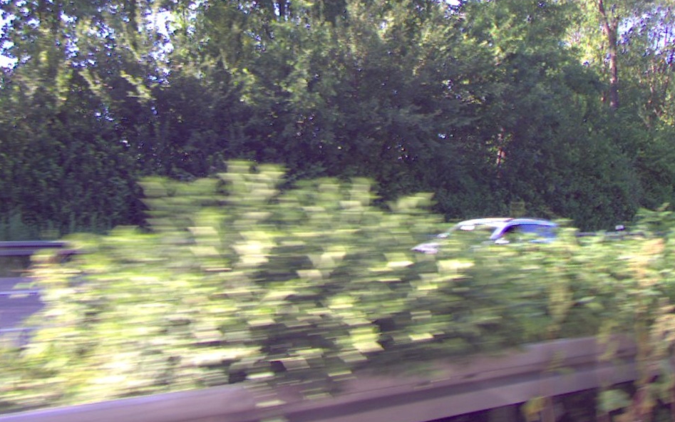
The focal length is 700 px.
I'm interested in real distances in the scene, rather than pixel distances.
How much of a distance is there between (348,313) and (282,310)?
262mm

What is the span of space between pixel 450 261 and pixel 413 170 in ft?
78.4

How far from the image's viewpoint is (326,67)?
25.1 metres

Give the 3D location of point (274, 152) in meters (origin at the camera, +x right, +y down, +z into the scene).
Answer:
(-2.02, -1.77, 22.17)

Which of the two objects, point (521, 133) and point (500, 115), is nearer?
point (500, 115)

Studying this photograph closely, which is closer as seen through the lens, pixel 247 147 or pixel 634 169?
pixel 247 147

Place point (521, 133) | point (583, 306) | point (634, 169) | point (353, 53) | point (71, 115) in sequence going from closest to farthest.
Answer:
1. point (583, 306)
2. point (71, 115)
3. point (353, 53)
4. point (521, 133)
5. point (634, 169)

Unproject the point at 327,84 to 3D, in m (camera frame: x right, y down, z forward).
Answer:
(-0.35, -3.77, 21.89)

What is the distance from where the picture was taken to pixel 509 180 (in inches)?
1174

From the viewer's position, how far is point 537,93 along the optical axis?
27.8 metres

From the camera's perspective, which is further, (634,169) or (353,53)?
(634,169)

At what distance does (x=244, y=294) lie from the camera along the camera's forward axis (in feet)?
9.21

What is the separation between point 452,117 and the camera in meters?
25.5

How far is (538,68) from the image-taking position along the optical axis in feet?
95.7

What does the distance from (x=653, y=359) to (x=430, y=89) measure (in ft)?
80.0

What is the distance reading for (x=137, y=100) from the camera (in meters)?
20.0

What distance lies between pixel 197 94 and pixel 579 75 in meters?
20.7

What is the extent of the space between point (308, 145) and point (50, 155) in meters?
8.74

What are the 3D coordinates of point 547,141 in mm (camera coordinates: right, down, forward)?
(8839, -2876, 31823)

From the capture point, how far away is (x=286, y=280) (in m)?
2.88

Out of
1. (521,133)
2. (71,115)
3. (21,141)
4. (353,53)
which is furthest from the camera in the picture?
(521,133)

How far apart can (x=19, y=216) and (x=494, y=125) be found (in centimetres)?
1764

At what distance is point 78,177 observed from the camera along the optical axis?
18.2 metres
